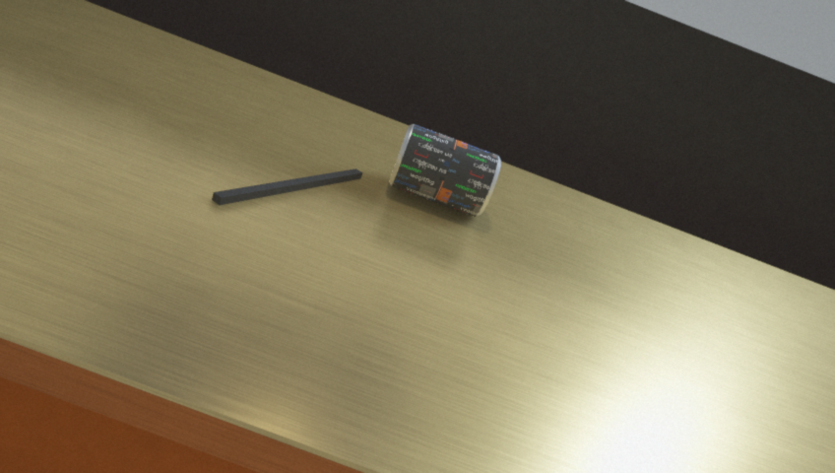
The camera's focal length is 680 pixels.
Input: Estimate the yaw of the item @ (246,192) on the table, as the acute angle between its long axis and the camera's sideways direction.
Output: 57°
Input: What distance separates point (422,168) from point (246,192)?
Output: 8 inches
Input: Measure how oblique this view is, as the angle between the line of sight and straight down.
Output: 67°
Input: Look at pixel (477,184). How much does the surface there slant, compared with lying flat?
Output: 76°
